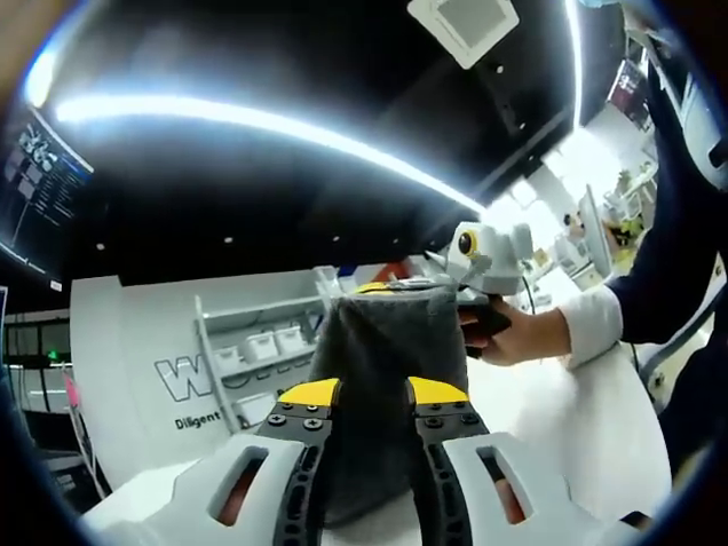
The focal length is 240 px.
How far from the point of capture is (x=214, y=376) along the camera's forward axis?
63.46 inches

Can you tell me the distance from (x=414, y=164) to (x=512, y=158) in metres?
2.645

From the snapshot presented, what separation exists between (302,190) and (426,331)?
9.039 ft

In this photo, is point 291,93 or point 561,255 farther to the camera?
point 561,255

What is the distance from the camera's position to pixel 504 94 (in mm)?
2422

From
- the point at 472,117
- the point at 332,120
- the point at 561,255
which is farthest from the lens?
the point at 561,255

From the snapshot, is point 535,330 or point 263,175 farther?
point 263,175

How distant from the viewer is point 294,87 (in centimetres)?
161.8

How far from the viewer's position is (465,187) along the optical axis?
426.4 centimetres

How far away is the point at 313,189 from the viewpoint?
2694mm

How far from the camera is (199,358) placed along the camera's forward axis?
6.918ft

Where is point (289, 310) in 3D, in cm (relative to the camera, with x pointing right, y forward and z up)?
(-90.9, 282.3, -45.7)

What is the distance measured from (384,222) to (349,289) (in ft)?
4.390

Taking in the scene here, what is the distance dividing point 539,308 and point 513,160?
4.911m

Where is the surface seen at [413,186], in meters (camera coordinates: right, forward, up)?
(0.768, 3.542, 1.349)

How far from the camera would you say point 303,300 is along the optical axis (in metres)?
2.738

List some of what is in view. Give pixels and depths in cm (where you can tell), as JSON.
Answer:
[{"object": "air vent", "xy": [465, 24]}, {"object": "long light strip", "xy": [261, 119], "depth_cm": 134.0}, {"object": "lettered wall", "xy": [187, 377], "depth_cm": 189.1}, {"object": "white table", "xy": [570, 422]}, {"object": "grey towel", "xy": [387, 377]}]

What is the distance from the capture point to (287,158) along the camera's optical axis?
2164mm
